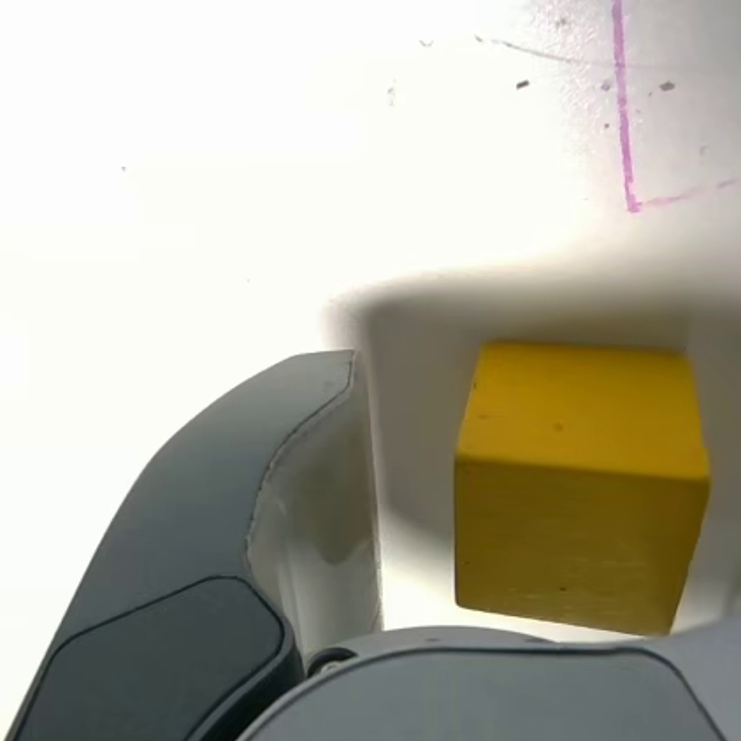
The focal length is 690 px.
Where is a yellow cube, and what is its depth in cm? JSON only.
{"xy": [583, 480], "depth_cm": 11.2}
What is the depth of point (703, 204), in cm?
11.8
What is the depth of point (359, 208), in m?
0.136
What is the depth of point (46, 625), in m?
0.275
